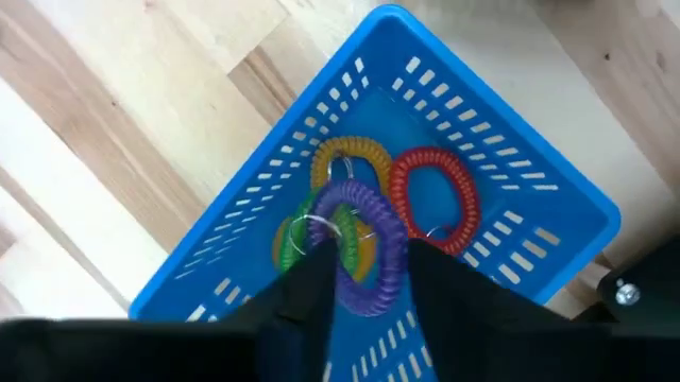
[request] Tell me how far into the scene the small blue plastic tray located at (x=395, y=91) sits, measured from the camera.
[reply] 160 millimetres
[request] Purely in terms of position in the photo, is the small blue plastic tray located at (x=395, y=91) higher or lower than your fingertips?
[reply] higher
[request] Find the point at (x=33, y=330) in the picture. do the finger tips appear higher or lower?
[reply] higher
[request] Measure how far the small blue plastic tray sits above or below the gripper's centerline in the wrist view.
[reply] 43 millimetres up
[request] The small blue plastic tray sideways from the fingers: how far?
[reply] 15 millimetres to the right
